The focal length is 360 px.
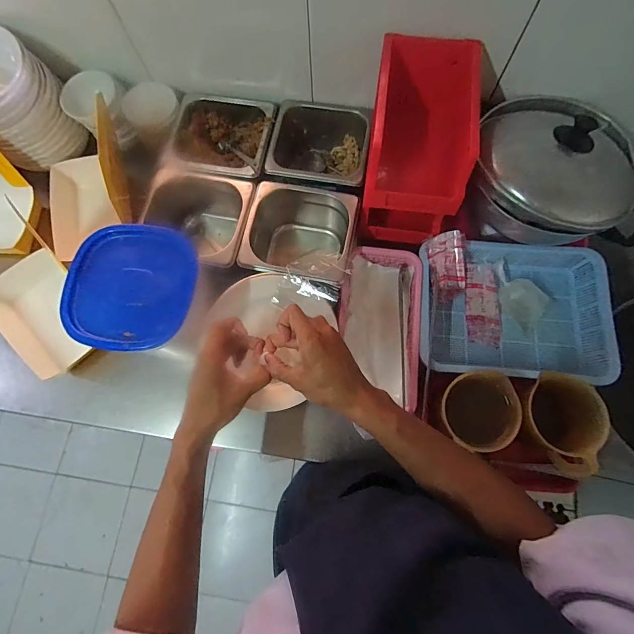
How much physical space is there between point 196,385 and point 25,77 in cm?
59.2

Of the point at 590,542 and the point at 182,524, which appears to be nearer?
the point at 590,542

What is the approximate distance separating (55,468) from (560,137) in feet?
5.718

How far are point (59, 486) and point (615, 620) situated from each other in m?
1.626

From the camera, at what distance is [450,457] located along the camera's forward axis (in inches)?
15.14

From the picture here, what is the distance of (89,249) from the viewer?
1.554ft

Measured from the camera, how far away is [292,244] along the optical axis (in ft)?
2.256

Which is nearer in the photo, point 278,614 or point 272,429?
point 278,614

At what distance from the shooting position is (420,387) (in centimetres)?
53.5

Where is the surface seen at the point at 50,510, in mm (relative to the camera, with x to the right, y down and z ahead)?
(-965, 704, 1314)

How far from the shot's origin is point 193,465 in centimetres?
39.6

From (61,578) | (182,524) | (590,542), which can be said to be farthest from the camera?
(61,578)

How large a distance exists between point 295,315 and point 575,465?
0.442m

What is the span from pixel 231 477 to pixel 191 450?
1.039 meters

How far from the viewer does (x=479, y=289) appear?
0.607 meters

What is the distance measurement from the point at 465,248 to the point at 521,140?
0.550 ft

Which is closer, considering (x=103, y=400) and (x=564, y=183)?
(x=564, y=183)

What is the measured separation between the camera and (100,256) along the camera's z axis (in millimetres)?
473

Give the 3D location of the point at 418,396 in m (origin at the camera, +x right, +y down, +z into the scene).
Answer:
(0.152, 0.119, 0.536)

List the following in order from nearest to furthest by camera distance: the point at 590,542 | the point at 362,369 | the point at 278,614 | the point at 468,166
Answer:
the point at 278,614
the point at 590,542
the point at 468,166
the point at 362,369

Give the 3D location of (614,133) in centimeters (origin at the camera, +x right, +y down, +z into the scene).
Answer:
(44.4, -27.4, 53.5)

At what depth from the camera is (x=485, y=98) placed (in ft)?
1.915

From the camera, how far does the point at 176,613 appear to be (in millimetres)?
359
